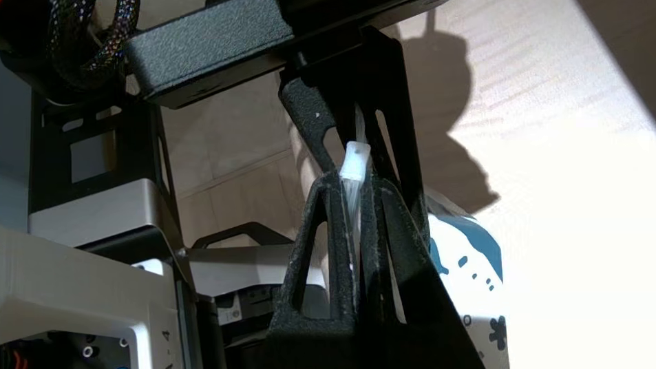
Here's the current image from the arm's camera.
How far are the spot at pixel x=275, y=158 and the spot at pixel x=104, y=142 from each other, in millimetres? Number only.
750
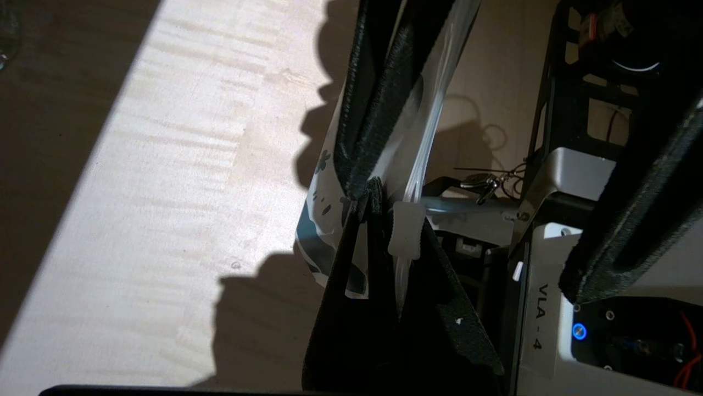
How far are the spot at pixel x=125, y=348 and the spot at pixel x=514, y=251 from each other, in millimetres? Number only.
369
